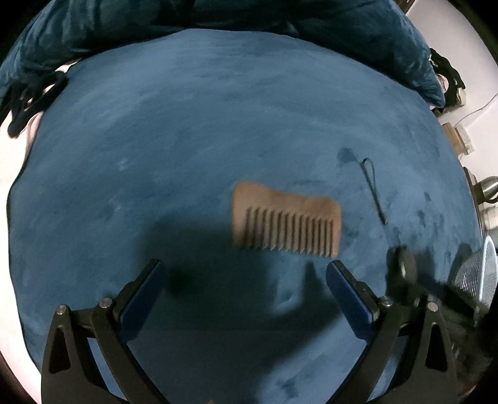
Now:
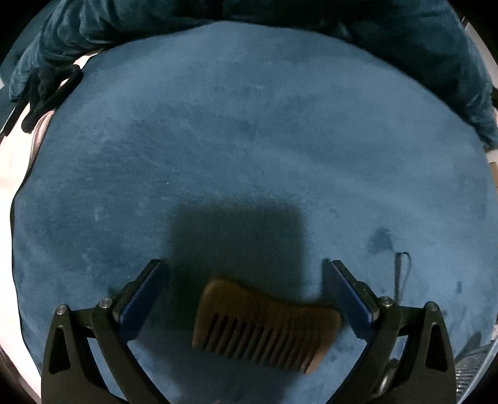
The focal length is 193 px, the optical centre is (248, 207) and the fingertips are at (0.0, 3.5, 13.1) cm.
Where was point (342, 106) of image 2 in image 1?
[302, 79]
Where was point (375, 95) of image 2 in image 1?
[325, 72]
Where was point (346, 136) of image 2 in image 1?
[308, 97]
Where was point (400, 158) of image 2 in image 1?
[353, 109]
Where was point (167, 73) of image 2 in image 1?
[158, 68]
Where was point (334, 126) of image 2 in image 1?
[298, 91]
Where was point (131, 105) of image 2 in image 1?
[131, 92]
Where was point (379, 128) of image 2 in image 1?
[334, 91]
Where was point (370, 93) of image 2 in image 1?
[321, 70]
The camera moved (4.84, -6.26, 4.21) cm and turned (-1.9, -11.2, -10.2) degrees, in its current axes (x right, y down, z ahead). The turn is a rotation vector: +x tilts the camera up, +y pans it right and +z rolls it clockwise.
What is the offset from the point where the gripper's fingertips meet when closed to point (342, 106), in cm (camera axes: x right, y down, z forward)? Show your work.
Same point in image 1: (302, 79)
Lens distortion: too large to triangulate
Depth by eye ≈ 15.7 cm
Right of the camera ≈ 9.5 cm
Down from the camera ≈ -10.2 cm
Offset = (right, down, depth) − fingertips = (9.5, -10.2, 15.7) − (0.0, 3.5, 13.1) = (9.5, -13.7, 2.6) cm
Between the fingers? no
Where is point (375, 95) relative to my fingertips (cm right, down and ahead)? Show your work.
Same point in image 1: (325, 72)
Lens distortion: too large to triangulate
Depth by eye ≈ 17.1 cm
Right of the camera ≈ 16.1 cm
Down from the camera ≈ -14.0 cm
Offset = (right, down, depth) − fingertips = (16.1, -14.0, 17.1) − (0.0, 3.5, 13.1) = (16.1, -17.5, 4.0) cm
Between the fingers? no
